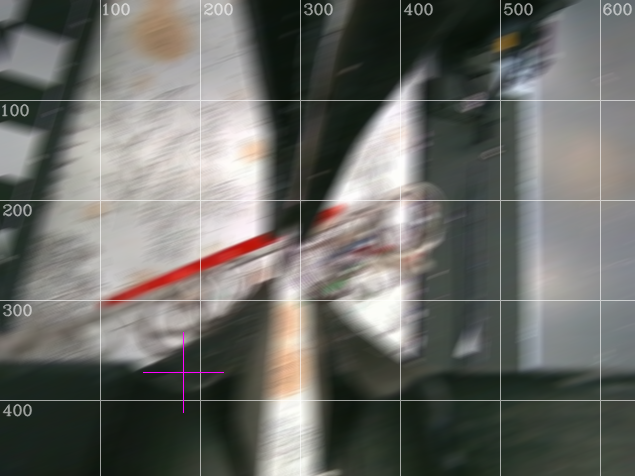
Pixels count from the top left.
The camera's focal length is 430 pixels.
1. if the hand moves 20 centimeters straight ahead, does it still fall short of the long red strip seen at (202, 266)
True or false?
false
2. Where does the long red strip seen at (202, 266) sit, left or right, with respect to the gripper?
left
